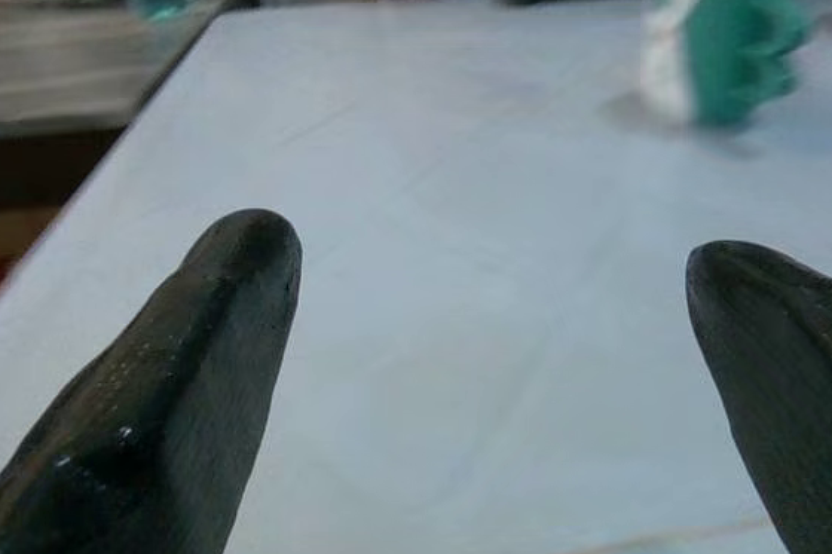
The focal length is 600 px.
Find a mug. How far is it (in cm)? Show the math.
Pixel: (724, 37)
Opposite edges: (645, 33), (799, 46)
Apparent size = sqrt((799 - 645)**2 + (46 - 33)**2) = 155 px
Real size ~ 8.4 cm
Depth = focal length * real size / apparent size = 600 * 8.4 / 155 = 32.5 cm
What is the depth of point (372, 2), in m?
0.73
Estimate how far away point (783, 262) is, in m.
0.09
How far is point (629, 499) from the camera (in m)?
0.16
